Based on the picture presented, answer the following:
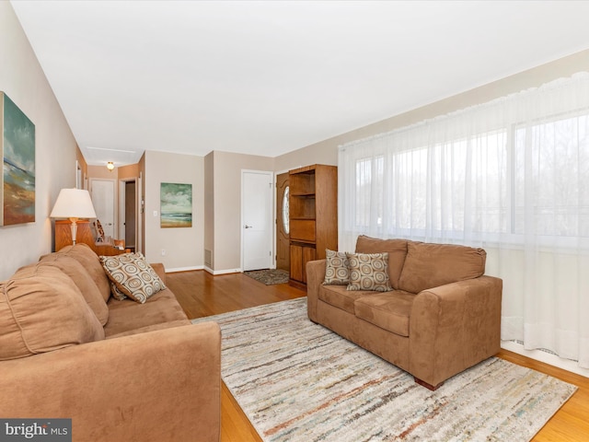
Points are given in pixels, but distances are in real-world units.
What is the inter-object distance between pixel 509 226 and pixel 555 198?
0.39 m

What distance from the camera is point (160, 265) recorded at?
3066mm

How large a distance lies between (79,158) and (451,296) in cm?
625

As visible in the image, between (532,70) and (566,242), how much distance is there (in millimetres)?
1442

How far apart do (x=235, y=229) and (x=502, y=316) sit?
4.49 m

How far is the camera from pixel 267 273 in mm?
5727

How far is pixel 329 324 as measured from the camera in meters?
2.84

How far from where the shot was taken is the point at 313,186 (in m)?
4.89

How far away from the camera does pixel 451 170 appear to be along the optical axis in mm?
2906

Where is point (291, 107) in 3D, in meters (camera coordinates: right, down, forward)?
(-0.04, -1.32, 3.35)

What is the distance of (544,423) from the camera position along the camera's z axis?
1649mm

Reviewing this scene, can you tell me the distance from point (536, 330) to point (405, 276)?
3.44 feet

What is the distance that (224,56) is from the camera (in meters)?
2.27

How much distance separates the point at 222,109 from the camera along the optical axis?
340cm

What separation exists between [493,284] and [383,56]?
2.00m

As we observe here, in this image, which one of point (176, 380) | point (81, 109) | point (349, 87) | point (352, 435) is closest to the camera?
point (176, 380)

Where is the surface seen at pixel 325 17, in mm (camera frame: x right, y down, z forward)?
(194, -1280, 1814)

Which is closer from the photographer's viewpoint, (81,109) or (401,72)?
(401,72)

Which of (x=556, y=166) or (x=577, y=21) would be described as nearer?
(x=577, y=21)

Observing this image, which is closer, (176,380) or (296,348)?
(176,380)

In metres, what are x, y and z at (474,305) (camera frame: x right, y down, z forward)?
(1.33, 0.62, 2.13)

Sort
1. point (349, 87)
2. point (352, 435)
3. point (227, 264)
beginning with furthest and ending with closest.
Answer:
point (227, 264), point (349, 87), point (352, 435)

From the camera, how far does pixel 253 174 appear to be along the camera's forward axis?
600 cm
